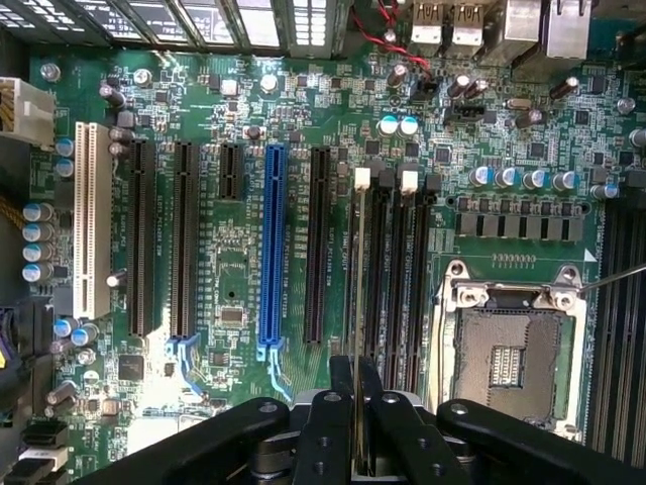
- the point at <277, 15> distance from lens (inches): 5.8
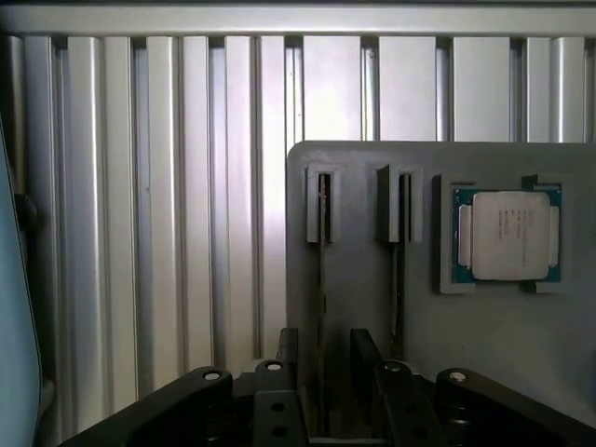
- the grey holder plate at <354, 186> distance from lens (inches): 7.3
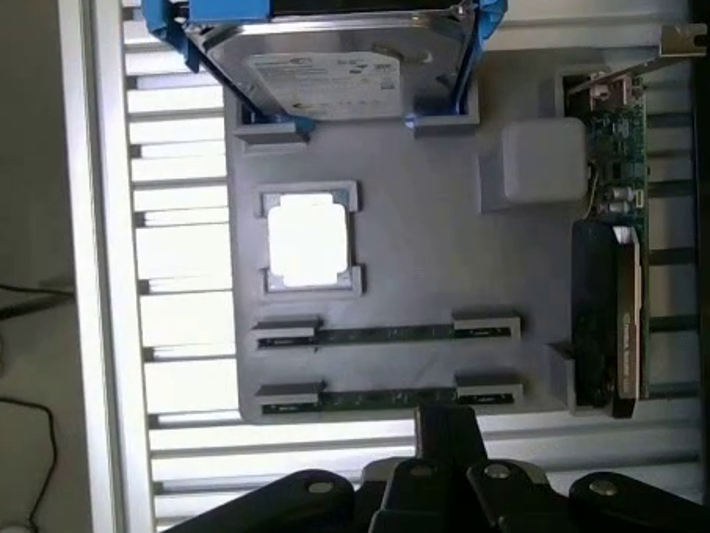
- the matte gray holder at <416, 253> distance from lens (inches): 13.7
